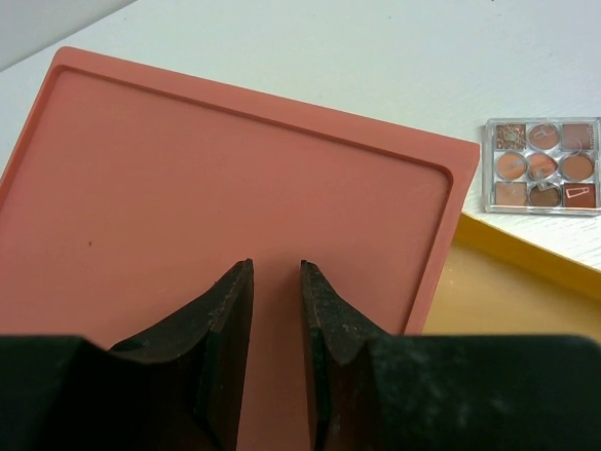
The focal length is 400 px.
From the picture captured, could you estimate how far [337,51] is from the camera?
1.048 feet

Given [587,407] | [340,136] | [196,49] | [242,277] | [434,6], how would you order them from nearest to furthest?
[587,407]
[242,277]
[340,136]
[434,6]
[196,49]

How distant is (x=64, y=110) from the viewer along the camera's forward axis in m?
0.185

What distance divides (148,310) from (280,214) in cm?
7.0

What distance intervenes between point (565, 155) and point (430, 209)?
0.601ft

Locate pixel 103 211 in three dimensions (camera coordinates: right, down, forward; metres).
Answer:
(-0.088, -0.006, 0.176)

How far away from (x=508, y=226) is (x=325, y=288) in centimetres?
20.8

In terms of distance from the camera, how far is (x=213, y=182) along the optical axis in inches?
6.58

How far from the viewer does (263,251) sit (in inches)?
6.31

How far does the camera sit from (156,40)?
0.358 m

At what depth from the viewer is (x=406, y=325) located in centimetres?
14.4

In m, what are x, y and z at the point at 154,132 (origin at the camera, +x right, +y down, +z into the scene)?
(-0.064, -0.041, 0.175)

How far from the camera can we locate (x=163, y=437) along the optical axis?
0.061 meters

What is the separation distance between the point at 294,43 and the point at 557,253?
25.0 centimetres

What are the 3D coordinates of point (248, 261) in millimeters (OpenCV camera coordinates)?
(-20, 13, 150)

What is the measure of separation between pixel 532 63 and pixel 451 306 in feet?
0.600

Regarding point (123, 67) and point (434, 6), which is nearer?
point (123, 67)

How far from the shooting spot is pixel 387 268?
0.488 feet

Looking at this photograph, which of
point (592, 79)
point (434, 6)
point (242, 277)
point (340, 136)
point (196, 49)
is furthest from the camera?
point (196, 49)

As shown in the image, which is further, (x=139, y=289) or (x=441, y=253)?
(x=139, y=289)

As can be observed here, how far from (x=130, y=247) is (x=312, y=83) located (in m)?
0.208

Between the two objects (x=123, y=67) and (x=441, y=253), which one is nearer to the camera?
(x=441, y=253)

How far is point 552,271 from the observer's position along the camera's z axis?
0.261 metres
